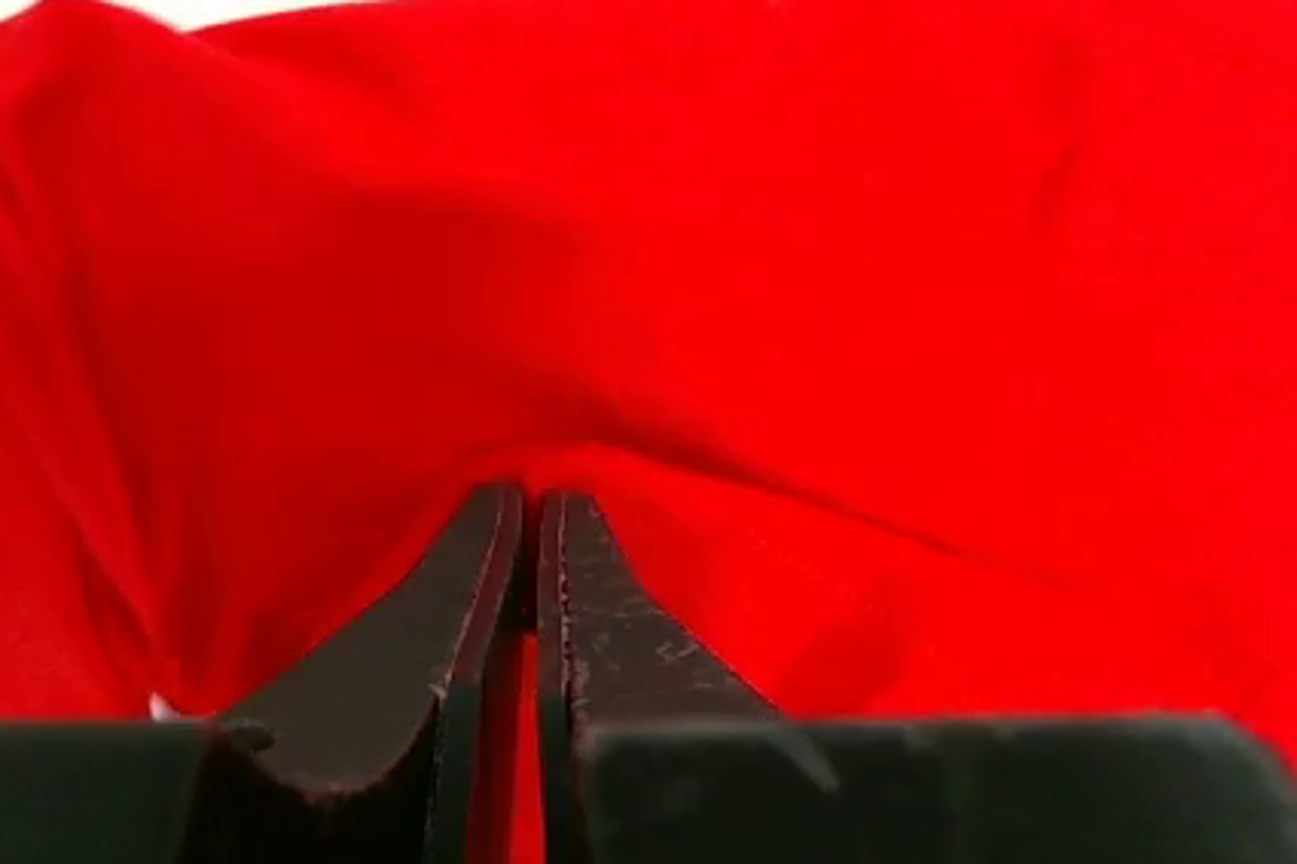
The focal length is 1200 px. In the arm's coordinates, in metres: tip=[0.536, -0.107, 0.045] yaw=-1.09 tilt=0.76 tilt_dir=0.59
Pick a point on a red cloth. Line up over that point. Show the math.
Red cloth: pixel (1029, 337)
Going straight down, the gripper lands at: (545, 492)
Gap right in the picture ~ 0.063 m
Gap up in the picture ~ 0.021 m
Picture right, in the arm's axes = (cos(yaw), sin(yaw)) = (cos(-1.09), sin(-1.09)) = (0.462, -0.887)
Picture up, in the arm's axes = (-sin(yaw), cos(yaw)) = (0.887, 0.462)
Move = gap right * picture right + gap up * picture up = 0.063 * (0.462, -0.887) + 0.021 * (0.887, 0.462) = (0.048, -0.046) m
Target = tip + move = (0.536, -0.107) + (0.048, -0.046) = (0.584, -0.153) m
Distance to move = sqrt(0.048**2 + (-0.046)**2) = 0.066 m
Lined up already (within 0.02 m)? 0.066 >= 0.02, so no
